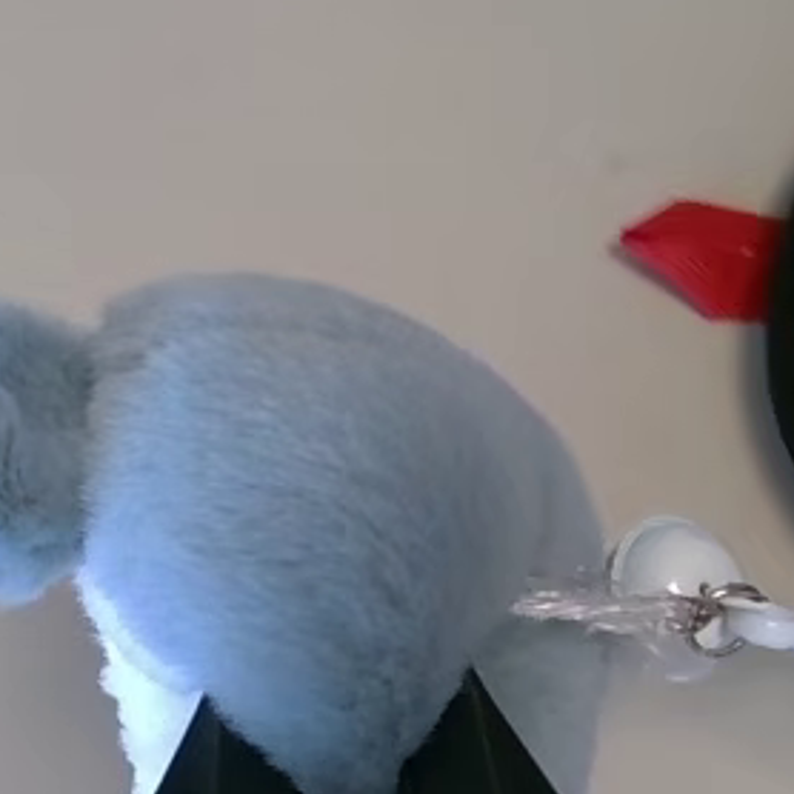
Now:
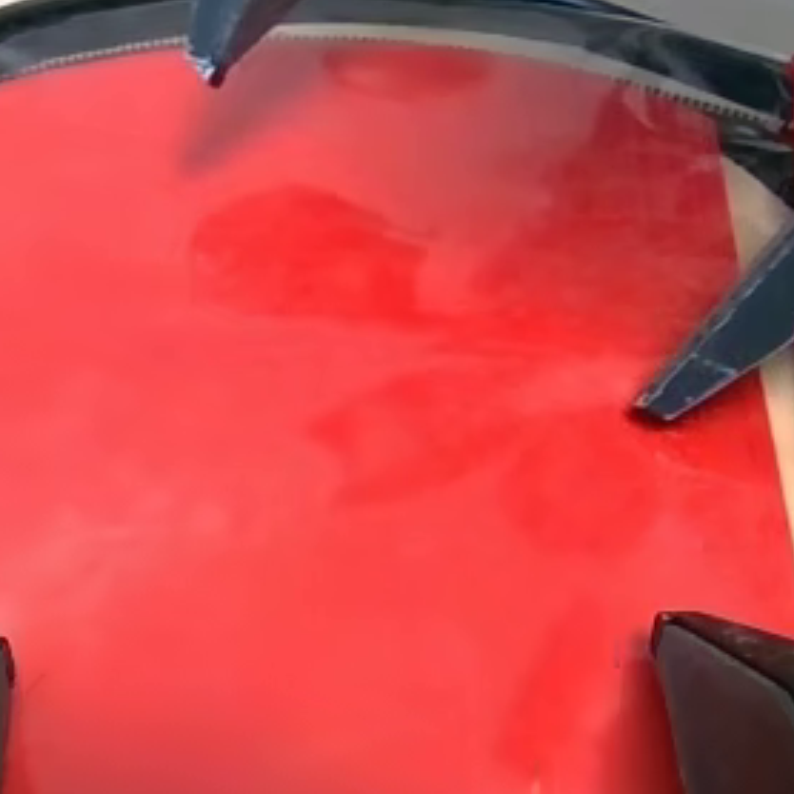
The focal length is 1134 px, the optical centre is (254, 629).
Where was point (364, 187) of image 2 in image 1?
out of view
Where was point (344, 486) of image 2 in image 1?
out of view
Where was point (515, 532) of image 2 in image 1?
out of view
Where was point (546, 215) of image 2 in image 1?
out of view
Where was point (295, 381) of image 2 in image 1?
out of view
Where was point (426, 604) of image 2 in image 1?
out of view
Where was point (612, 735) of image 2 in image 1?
out of view
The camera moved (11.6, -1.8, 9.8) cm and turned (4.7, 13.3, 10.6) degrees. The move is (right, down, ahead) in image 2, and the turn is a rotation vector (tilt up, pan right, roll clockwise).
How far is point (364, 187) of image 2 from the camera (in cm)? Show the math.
Same point in image 1: out of view, so can't triangulate
Estimated depth ≈ 17.0 cm
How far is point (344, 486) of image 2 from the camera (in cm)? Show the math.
Same point in image 1: out of view, so can't triangulate
Estimated depth ≈ 14.0 cm
